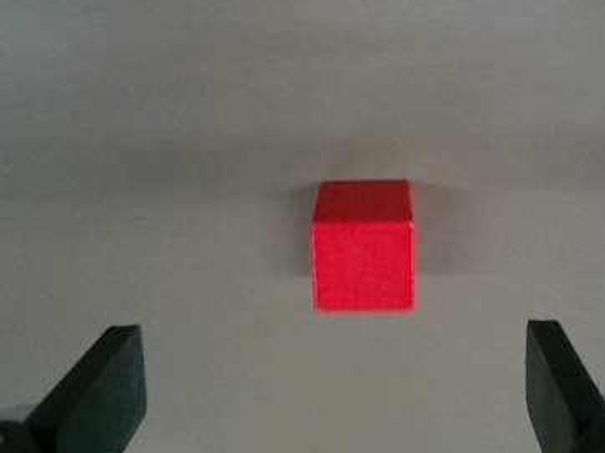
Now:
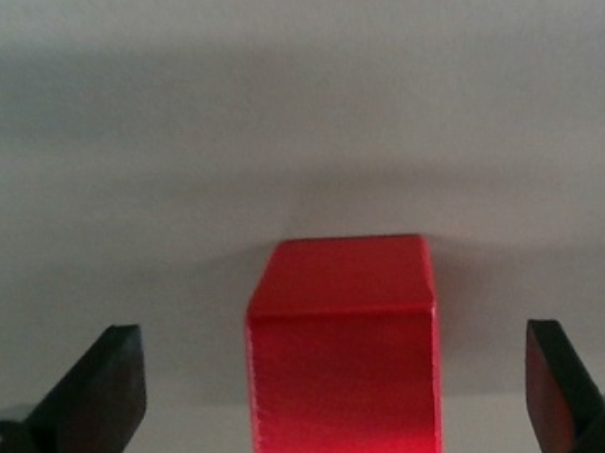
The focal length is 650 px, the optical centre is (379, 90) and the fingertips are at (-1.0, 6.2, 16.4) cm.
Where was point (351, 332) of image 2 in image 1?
[368, 235]
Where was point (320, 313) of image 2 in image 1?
[351, 224]
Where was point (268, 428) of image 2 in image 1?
[322, 283]
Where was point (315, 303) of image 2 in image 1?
[347, 219]
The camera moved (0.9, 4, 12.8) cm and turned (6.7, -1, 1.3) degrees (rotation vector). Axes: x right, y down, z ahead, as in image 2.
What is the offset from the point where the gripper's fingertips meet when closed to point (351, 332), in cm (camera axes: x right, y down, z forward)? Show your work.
In image 1: (368, 235)
Lens distortion: small
With the camera's turn undone = (368, 235) rotated by (-6.7, 1, -1.3) degrees = (383, 317)
Parallax in x = 383 - 351 = 32 px
Pixels from centre = 383 - 379 = 4 px
Depth = (focal length * move right - pixels from centre * move ahead) / parallax = (650 * 0.9 - 4 * 12.8) / 32 = (585 - 51.2) / 32 = 533.8 / 32 = 16.7 cm
Right of the camera = (x - centre x) * depth / focal length = (351 - 379) * 16.7 / 650 = -0.7 cm
Down from the camera = (y - centre y) * depth / focal length = (332 - 90) * 16.7 / 650 = 6.2 cm
Offset = (right, down, depth) - fingertips = (-0.7, 6.2, 16.7) - (-1.0, 6.2, 16.4) = (0.3, 0.0, 0.3) cm
Is that point where the fingertips would close? yes
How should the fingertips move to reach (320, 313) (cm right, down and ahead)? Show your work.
In image 1: (351, 224)
Lens distortion: small
With the camera's turn undone = (351, 224) rotated by (-6.7, 1, -1.3) degrees = (366, 306)
Parallax in x = 366 - 320 = 46 px
Pixels from centre = 366 - 379 = -13 px
Depth = (focal length * move right - pixels from centre * move ahead) / parallax = (650 * 0.9 - (-13) * 12.8) / 46 = (585 - (-166.4)) / 46 = 751.4 / 46 = 16.3 cm
Right of the camera = (x - centre x) * depth / focal length = (320 - 379) * 16.3 / 650 = -1.5 cm
Down from the camera = (y - centre y) * depth / focal length = (313 - 90) * 16.3 / 650 = 5.6 cm
Offset = (right, down, depth) - fingertips = (-1.5, 5.6, 16.3) - (-1.0, 6.2, 16.4) = (-0.5, -0.6, -0.1) cm
Is that point where the fingertips would close? yes
